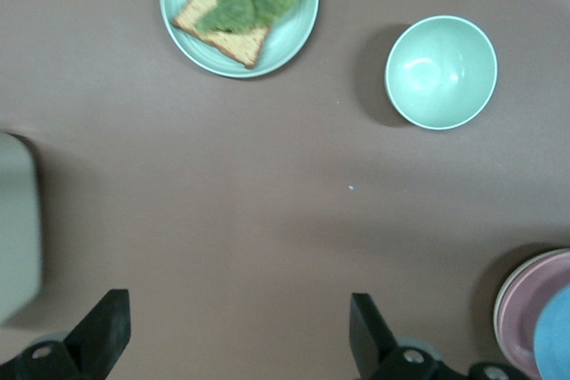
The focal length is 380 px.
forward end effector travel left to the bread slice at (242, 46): 33 cm
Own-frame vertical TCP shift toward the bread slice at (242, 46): Up
